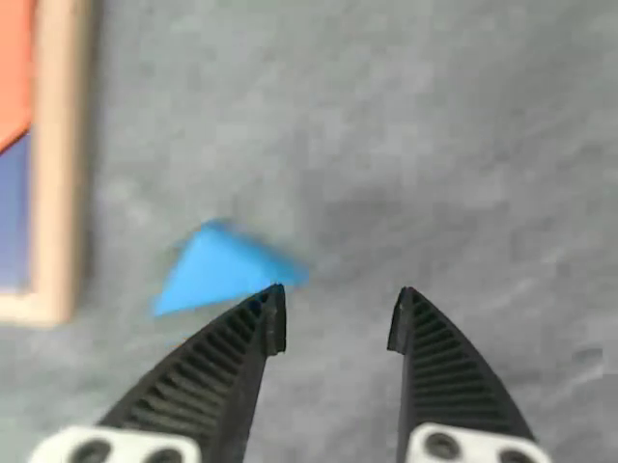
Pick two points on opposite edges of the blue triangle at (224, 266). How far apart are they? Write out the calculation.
Actual size ≈ 2.6 cm
Opposite edges: (214, 220), (232, 299)
Size in the image = √((232 − 214)² + (299 − 220)²) = 81 px
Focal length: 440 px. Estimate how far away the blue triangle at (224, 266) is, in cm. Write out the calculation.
Depth = focal length × actual size ÷ size in the image = 440 × 2.6 ÷ 81 = 14.1 cm
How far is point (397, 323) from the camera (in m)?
0.111
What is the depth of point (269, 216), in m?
0.140
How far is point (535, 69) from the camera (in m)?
0.134
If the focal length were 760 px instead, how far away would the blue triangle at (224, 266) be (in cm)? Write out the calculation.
Depth = focal length × actual size ÷ size in the image = 760 × 2.6 ÷ 81 = 24.4 cm
